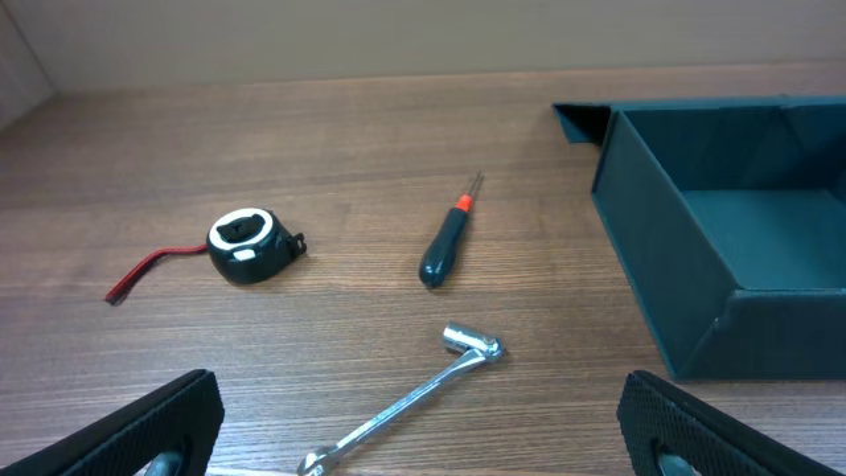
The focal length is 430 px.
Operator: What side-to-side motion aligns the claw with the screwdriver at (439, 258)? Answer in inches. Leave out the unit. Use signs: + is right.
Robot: 0.4
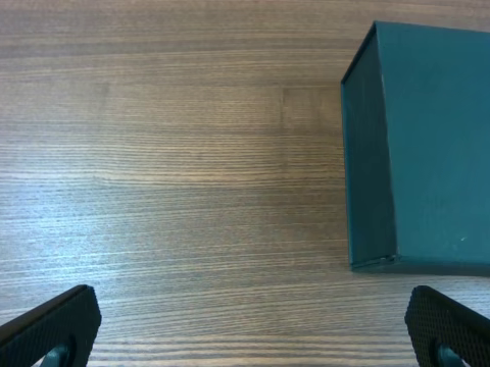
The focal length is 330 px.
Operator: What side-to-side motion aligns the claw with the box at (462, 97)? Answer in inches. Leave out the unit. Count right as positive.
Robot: 5.9
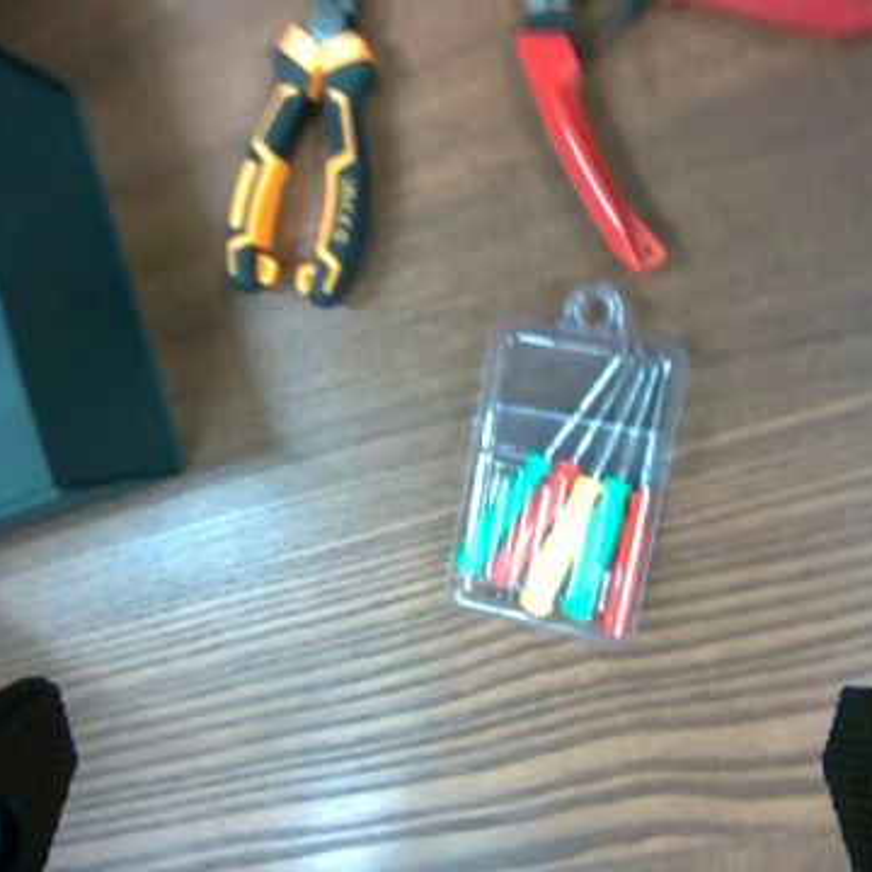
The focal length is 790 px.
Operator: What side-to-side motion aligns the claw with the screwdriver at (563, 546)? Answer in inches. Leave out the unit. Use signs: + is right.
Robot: 1.6
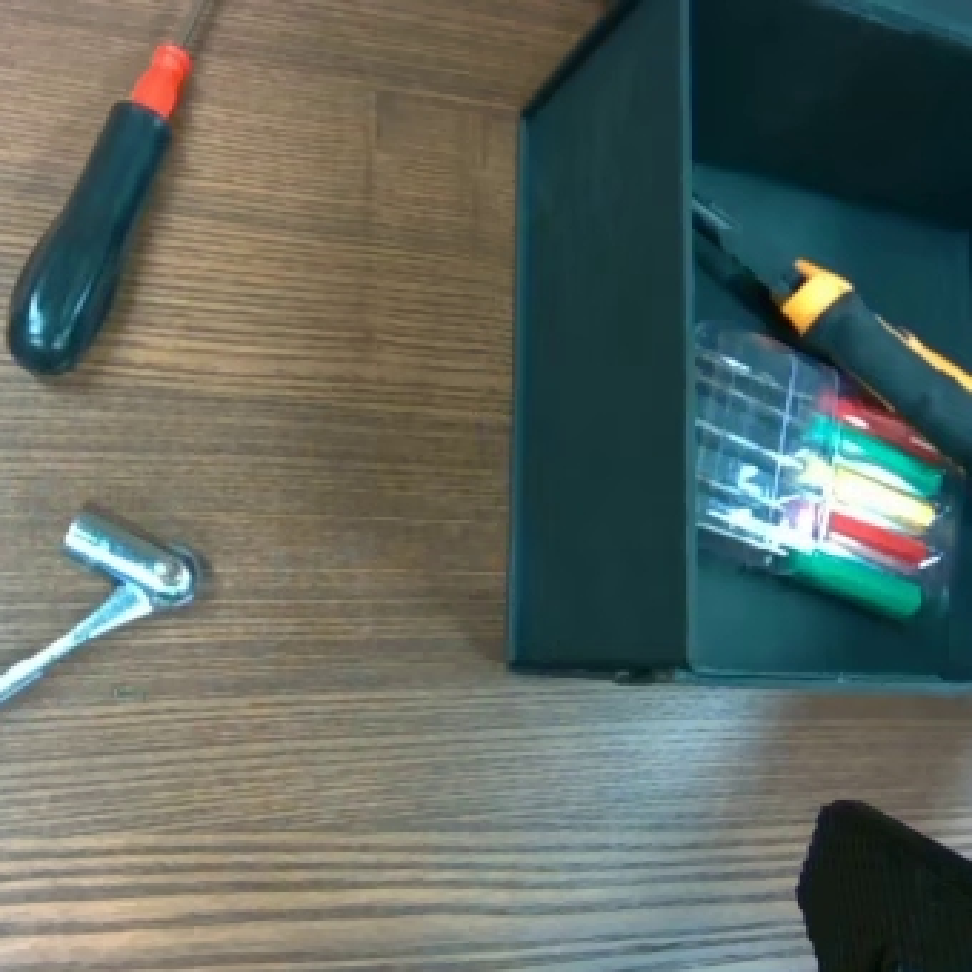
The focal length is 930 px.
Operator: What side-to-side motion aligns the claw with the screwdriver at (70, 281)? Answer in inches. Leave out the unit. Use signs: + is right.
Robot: -3.0
